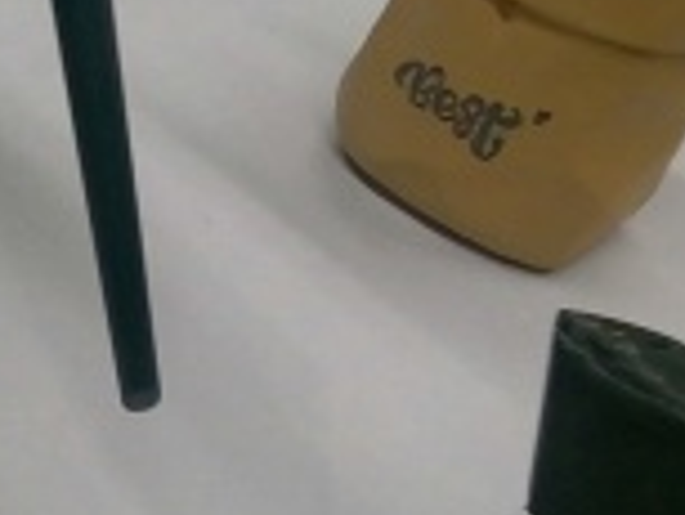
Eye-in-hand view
**Compare the depth of the surface at (472, 382) and the surface at (454, 226); which is closer to the camera?**
surface at (472, 382)

**distance camera the tan pot near (548, 42)
(in millimeters) No need to be exact. Leave out the unit.**
219

**The surface at (315, 248) is how far from the camera in millimeters? No need to be exact. Leave out the unit.**
234

**Distance from the tan pot near (548, 42) to the surface at (302, 293) in millimeters? No need to be exact. Leave out the unit.**
73

**Please compute the straight-line distance between the surface at (315, 248) and the surface at (454, 226). (in millimeters) No need to be exact. Leave out the unit.**
36

**Judge whether the surface at (47, 391) lies more than 90 millimeters away from the camera. Yes or no?**
Yes.

**What's the 3D distance the surface at (655, 378) to the surface at (181, 463) in millimeters? No need to be exact. Leave out the unit.**
99

**Is the surface at (181, 463) in front of the surface at (655, 378), as seen from the camera? Yes or no?**
No.

